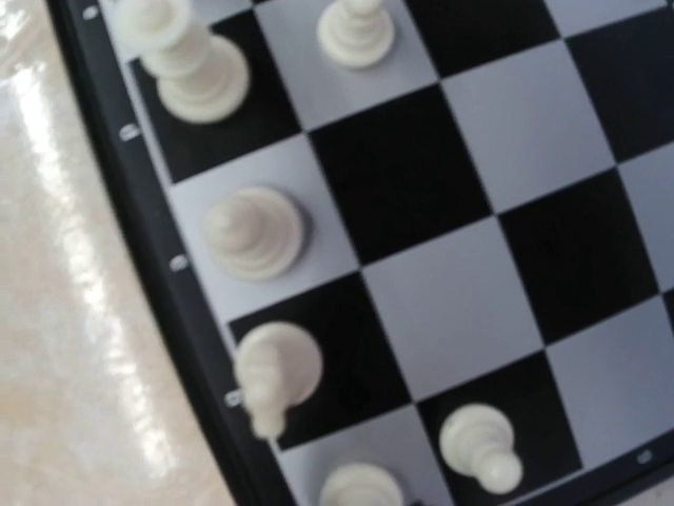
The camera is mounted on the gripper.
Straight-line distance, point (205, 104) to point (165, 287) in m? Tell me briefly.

~0.040 metres

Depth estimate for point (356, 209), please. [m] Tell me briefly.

0.114 metres or so.

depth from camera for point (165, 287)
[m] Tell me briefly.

Roughly 0.115 metres.

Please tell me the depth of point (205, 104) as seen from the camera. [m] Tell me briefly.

Looks like 0.106 metres.

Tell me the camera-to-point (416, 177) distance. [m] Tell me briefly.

It's about 0.113 metres away.

